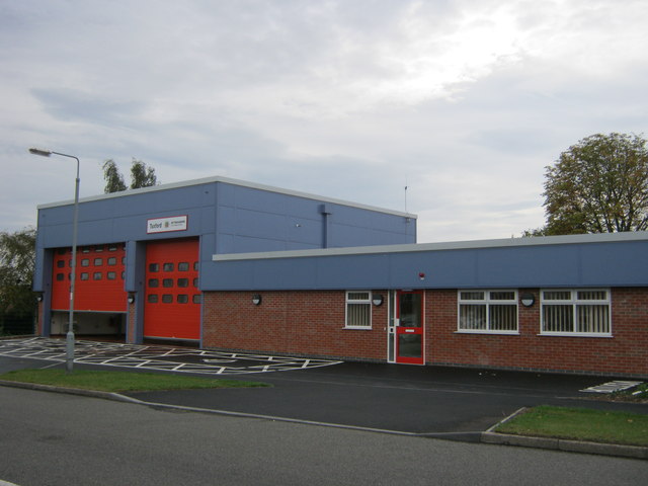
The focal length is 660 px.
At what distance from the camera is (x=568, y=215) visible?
3909 cm

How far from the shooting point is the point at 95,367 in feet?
66.6

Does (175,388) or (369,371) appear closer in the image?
(175,388)

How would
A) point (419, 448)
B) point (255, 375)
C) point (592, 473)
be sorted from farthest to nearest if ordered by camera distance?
point (255, 375) > point (419, 448) > point (592, 473)

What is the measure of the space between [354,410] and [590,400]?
464 centimetres

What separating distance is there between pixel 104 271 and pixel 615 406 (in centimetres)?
2652

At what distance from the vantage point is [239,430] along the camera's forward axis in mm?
9914

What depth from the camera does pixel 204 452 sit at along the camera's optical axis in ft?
27.2

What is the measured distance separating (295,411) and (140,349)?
55.6 ft

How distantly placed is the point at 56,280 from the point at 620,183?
32268 millimetres

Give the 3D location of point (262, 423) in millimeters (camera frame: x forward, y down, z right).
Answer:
(10617, 2899, -982)

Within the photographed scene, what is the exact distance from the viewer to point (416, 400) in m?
13.1

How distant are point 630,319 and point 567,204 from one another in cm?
2425

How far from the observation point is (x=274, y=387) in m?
15.2

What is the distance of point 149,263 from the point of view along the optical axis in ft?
101

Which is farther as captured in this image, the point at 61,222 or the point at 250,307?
the point at 61,222

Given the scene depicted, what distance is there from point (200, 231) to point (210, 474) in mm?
21363

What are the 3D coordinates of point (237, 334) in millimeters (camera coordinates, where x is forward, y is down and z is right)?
(25891, 3584, -3386)

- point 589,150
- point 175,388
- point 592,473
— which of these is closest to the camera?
point 592,473

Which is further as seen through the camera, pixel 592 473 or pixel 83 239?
pixel 83 239

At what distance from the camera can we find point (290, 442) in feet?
29.3

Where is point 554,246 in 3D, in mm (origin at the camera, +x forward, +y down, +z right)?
(18250, 98, 6350)

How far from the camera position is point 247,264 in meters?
25.6
